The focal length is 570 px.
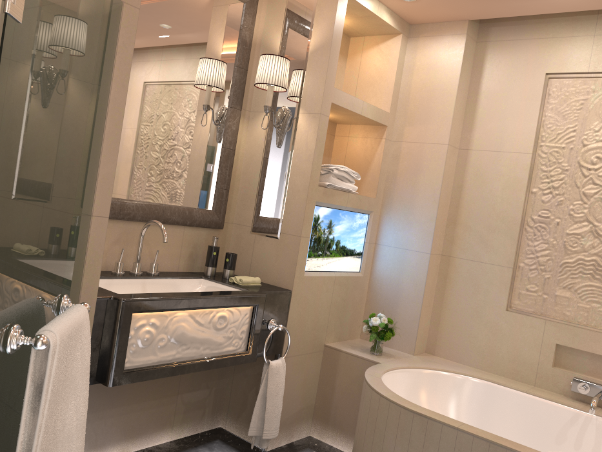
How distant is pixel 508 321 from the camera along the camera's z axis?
3187mm

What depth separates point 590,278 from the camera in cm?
298

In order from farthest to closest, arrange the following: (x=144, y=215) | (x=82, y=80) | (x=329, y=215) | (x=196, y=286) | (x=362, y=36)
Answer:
(x=362, y=36), (x=329, y=215), (x=196, y=286), (x=144, y=215), (x=82, y=80)

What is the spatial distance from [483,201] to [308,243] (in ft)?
3.55

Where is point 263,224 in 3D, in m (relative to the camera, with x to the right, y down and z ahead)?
(-0.20, -0.01, 3.11)

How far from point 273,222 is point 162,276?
66 centimetres

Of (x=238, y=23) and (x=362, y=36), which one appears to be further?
(x=362, y=36)

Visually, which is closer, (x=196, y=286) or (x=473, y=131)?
(x=196, y=286)

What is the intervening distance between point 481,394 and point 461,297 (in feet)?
1.85

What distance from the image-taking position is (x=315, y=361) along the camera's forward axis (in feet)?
10.6

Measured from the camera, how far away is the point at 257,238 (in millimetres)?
3135

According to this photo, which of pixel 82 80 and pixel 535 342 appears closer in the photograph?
pixel 82 80

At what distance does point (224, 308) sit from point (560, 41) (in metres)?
2.29

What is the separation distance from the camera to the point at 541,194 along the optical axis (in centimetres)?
316

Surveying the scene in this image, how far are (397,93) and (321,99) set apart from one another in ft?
2.51

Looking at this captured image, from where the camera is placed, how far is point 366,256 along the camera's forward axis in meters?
3.50

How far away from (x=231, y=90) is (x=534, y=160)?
1.71 metres

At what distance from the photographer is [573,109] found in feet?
10.1

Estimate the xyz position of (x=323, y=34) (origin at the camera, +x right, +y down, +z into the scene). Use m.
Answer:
(0.12, -0.99, 2.96)

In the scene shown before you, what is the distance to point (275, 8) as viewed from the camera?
317cm

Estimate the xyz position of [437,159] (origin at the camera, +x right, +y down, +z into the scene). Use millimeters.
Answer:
(793, -386, 3349)

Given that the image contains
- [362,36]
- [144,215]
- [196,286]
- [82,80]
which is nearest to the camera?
[82,80]

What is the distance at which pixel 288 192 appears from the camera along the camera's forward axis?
3.03 m
